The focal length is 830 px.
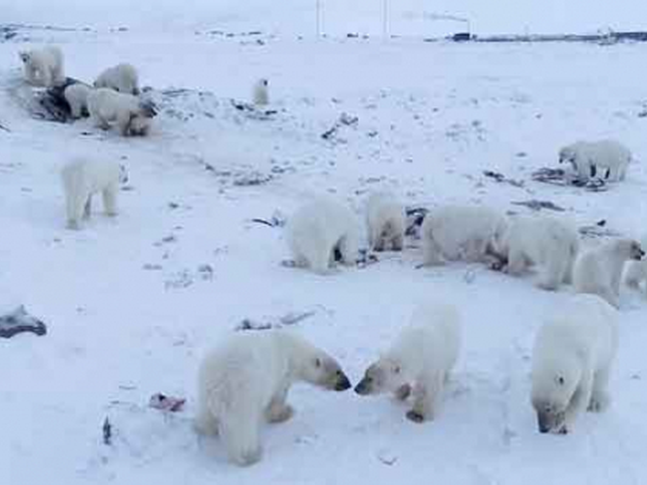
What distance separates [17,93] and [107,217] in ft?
24.8

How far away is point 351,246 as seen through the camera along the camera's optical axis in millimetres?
8372

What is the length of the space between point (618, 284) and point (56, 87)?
1224 cm

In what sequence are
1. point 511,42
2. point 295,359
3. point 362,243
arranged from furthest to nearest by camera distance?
point 511,42 → point 362,243 → point 295,359

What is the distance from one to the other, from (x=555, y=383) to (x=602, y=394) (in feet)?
2.59

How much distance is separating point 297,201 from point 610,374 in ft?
19.2

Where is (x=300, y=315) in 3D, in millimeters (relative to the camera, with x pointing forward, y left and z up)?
(6799, 190, -601)

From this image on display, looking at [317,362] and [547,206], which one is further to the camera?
[547,206]

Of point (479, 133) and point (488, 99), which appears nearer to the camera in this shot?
point (479, 133)

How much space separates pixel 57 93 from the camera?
15977 mm

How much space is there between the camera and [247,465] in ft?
15.2

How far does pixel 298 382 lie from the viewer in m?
5.41

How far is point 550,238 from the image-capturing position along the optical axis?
769 cm

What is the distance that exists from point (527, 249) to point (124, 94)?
9188 millimetres

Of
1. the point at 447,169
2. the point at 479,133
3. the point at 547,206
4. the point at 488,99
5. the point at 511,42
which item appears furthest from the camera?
the point at 511,42

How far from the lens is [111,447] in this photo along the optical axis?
4776 mm

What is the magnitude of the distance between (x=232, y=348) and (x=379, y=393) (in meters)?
0.98

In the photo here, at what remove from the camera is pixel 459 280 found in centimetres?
796

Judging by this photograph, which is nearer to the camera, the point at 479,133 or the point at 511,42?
the point at 479,133

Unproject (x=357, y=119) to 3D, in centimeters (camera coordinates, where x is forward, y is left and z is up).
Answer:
(1748, -71, 258)

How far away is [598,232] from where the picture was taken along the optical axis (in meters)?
9.75

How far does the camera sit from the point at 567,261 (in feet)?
25.1

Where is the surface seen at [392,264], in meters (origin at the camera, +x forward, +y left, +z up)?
(8.46, -0.71, -0.23)
